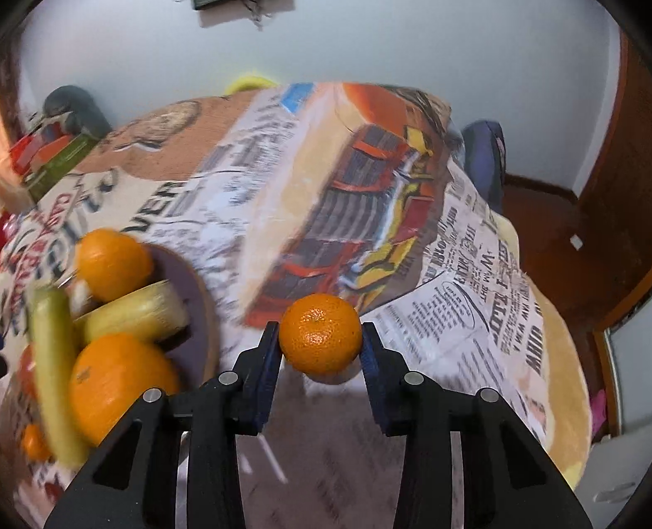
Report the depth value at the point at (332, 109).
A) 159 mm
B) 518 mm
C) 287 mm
C) 287 mm
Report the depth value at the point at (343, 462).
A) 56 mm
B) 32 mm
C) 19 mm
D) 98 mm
D) 98 mm
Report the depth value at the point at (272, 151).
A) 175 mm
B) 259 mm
B) 259 mm
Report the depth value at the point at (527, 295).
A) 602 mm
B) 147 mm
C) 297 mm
B) 147 mm
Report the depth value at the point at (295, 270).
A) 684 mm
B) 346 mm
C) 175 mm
C) 175 mm
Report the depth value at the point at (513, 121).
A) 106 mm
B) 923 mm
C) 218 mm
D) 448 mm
B) 923 mm
